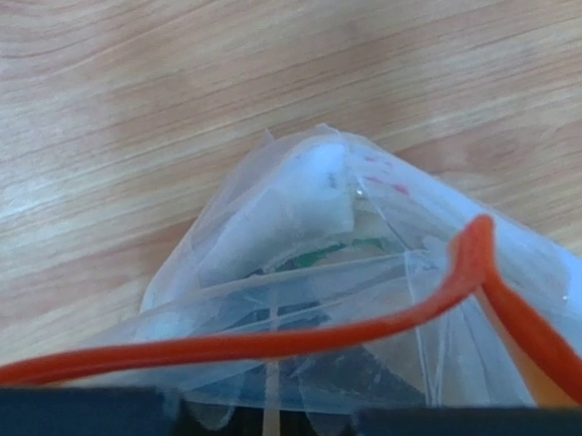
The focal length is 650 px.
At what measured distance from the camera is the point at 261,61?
0.189 m

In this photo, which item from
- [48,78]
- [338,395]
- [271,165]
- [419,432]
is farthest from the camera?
[271,165]

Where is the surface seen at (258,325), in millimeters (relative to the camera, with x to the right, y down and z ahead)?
(-5, 17, 107)

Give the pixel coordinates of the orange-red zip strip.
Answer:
(349,334)

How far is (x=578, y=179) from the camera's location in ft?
0.742

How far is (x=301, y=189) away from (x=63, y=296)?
0.080 m

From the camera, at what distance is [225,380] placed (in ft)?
0.272

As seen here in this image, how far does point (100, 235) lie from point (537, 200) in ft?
0.477

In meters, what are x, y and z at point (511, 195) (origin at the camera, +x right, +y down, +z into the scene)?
(0.075, -0.008, 0.222)

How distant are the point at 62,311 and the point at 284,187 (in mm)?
79

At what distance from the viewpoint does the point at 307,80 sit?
193 millimetres

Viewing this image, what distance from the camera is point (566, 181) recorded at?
225mm

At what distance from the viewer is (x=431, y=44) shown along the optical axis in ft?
0.650

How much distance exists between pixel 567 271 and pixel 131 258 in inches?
5.98

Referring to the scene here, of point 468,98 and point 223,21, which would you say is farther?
point 468,98

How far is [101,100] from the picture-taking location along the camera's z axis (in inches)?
7.17

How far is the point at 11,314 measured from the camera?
197 millimetres

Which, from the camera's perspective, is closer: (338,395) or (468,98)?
(338,395)
